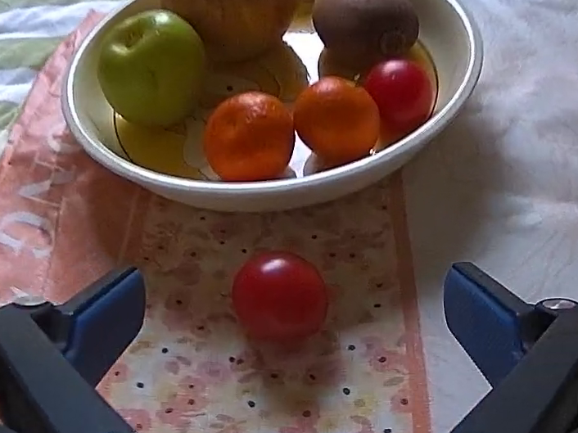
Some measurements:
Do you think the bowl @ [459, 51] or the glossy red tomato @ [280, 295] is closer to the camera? The nearer to the camera, of the bowl @ [459, 51] and the glossy red tomato @ [280, 295], is the glossy red tomato.
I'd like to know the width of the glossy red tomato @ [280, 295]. The true width of the glossy red tomato @ [280, 295] is 3.3 centimeters.
